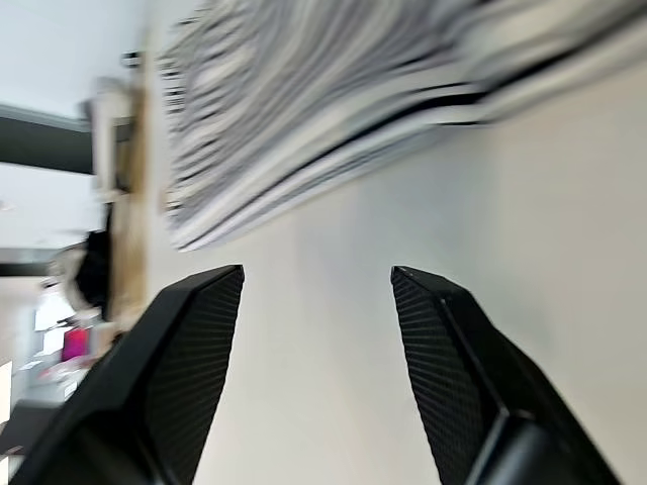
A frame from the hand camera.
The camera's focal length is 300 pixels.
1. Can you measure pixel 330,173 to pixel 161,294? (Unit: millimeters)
102
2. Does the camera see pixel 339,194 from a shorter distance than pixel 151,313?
no
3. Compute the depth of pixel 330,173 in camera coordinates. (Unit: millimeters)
150
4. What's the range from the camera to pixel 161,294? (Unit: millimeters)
70
